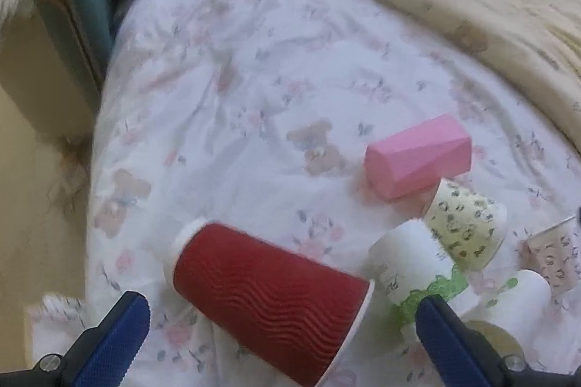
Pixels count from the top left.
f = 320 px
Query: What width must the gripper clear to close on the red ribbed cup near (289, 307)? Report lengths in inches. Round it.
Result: 3 in, roughly.
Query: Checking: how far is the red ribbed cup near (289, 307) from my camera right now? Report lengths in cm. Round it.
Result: Looks like 17 cm.
